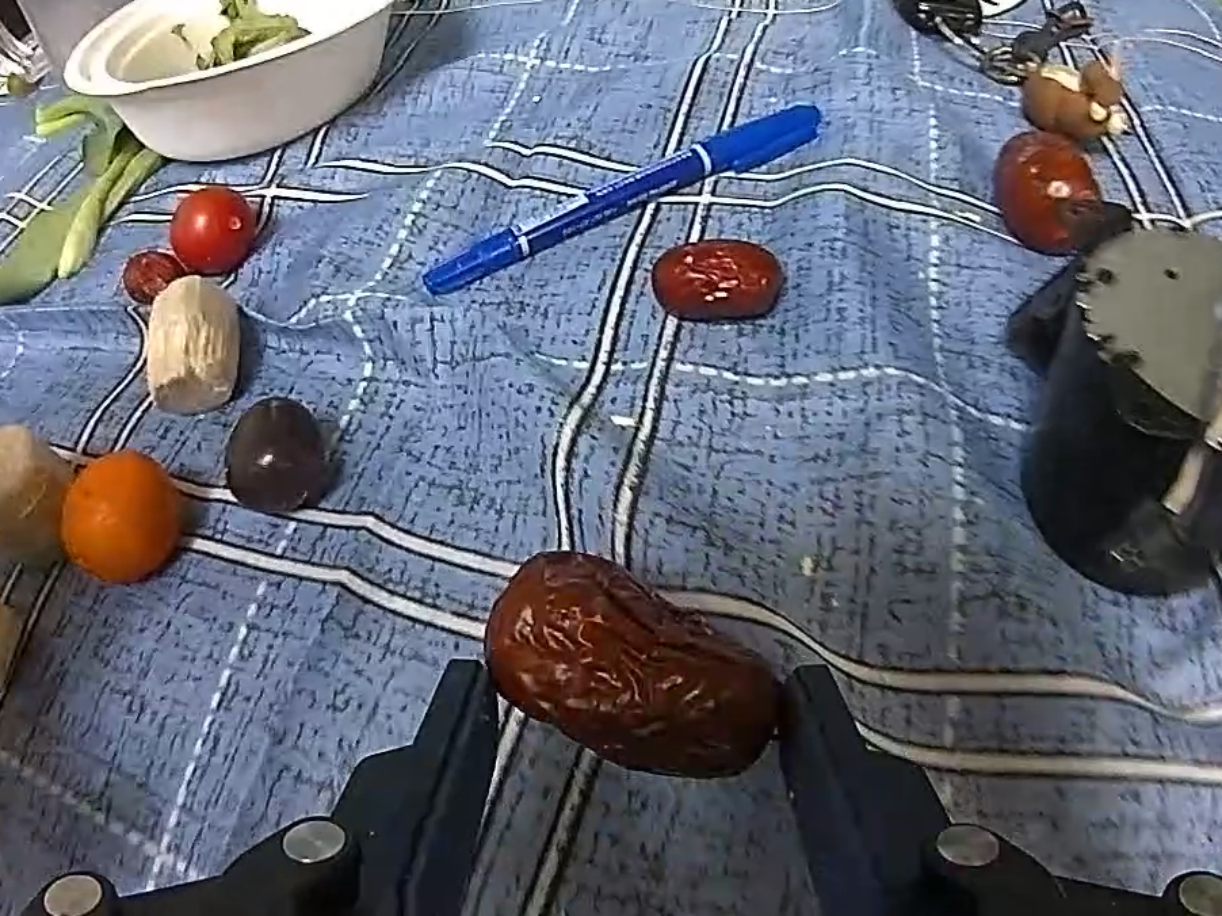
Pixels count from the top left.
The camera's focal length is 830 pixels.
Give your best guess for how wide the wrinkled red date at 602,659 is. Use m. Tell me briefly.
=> Edge to edge, the wrinkled red date at 602,659 spans 0.023 m.
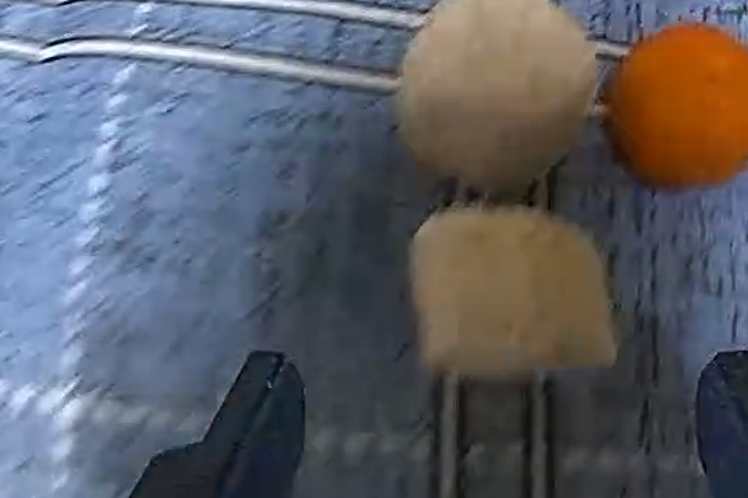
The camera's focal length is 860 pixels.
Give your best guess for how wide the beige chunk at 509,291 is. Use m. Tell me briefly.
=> Edge to edge, the beige chunk at 509,291 spans 0.031 m.
